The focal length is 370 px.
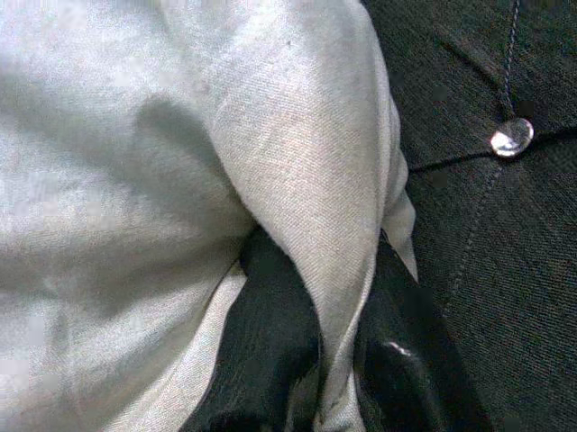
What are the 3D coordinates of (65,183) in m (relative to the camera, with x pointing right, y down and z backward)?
(-0.045, -0.006, -0.074)

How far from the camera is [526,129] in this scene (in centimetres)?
14.7

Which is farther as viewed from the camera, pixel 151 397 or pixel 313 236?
pixel 151 397

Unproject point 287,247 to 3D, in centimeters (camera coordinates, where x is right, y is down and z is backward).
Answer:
(0.0, 0.6, -6.3)

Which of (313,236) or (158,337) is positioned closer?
(313,236)

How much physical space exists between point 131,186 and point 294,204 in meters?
0.036

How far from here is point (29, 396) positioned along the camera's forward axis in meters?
0.080

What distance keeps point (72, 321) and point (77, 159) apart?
36 millimetres

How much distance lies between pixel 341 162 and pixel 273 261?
0.066 ft

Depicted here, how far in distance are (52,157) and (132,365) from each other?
4.7cm

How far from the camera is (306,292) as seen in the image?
0.199 feet

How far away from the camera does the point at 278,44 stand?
2.50 inches

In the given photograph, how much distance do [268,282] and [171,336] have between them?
0.035 meters

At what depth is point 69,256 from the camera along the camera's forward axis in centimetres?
7.4

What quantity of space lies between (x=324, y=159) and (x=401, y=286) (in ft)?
0.080

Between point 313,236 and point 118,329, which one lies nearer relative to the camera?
point 313,236

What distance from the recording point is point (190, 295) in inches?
3.32

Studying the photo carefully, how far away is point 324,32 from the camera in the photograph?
65mm

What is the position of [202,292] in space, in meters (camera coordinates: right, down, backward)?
(-0.020, 0.019, -0.085)

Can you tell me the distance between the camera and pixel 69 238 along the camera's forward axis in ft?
0.239

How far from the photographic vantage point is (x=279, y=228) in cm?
6.3
